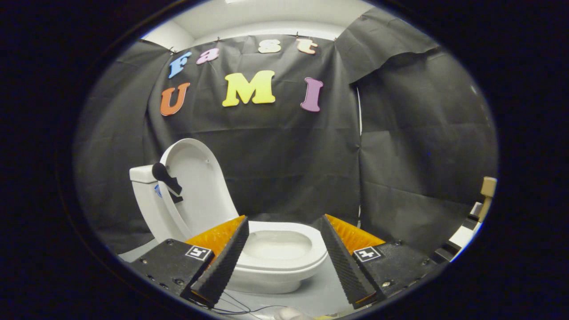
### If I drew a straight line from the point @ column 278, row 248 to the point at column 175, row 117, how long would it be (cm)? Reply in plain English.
Roughly 129.2cm in a straight line.

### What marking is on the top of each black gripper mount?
A black-and-white square tag

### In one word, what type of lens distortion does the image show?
Fisheye

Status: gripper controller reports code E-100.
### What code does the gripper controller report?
The gripper controller reports code E-100.

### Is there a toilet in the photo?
Yes, there is a white toilet in front of the gripper.

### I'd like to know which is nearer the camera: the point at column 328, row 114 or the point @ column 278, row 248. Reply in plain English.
the point @ column 278, row 248

